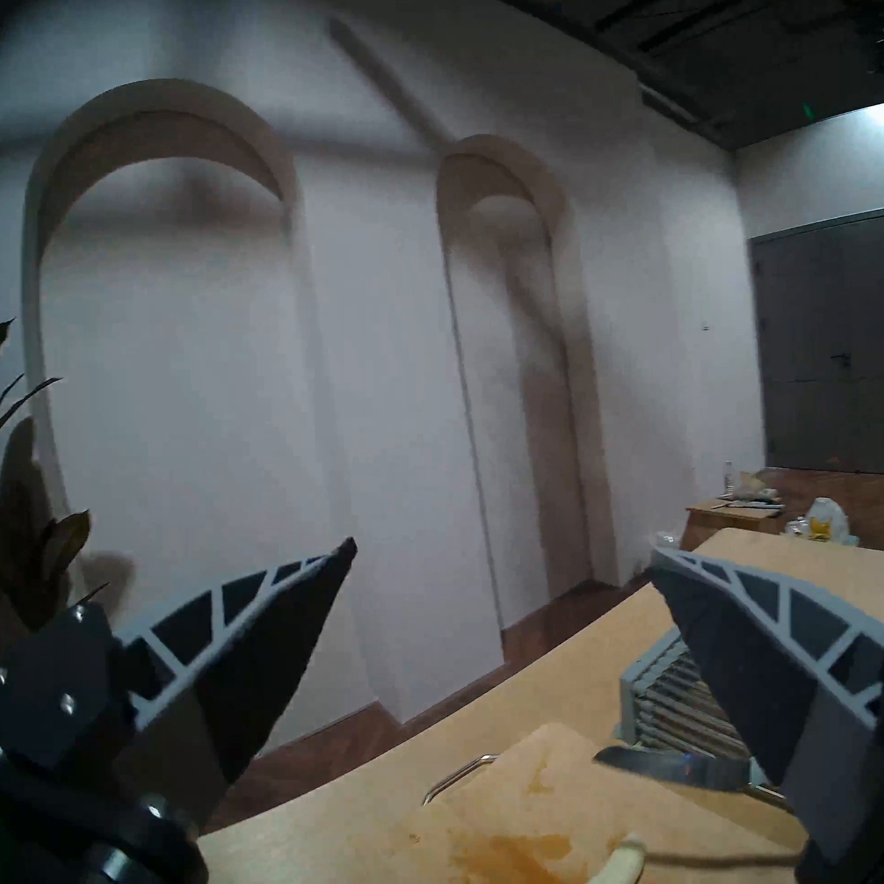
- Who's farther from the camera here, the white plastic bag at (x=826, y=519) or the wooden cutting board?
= white plastic bag
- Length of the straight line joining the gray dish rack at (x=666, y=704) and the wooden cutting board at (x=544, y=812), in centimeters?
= 15.8
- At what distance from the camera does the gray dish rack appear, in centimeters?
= 41.5
